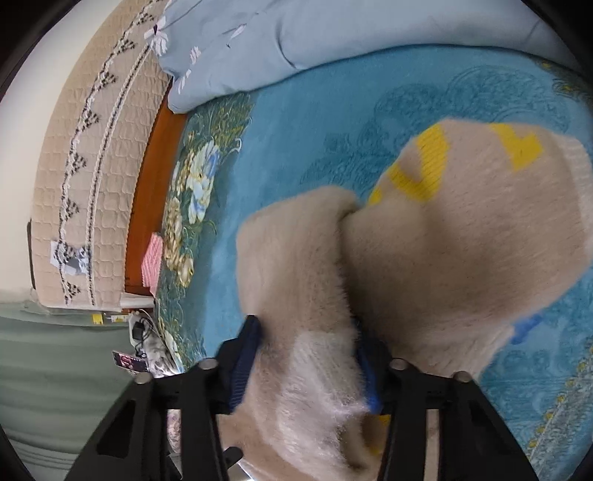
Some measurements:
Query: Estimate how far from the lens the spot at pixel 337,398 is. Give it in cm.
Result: It's roughly 7.9 cm from the lens.
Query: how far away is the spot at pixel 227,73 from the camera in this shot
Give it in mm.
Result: 312 mm.
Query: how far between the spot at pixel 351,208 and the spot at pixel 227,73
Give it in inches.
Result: Looks like 16.4 in.
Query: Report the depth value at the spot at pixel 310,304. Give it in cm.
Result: About 9.5 cm from the camera.
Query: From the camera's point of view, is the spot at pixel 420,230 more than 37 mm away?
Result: yes
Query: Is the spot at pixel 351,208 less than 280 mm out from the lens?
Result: yes
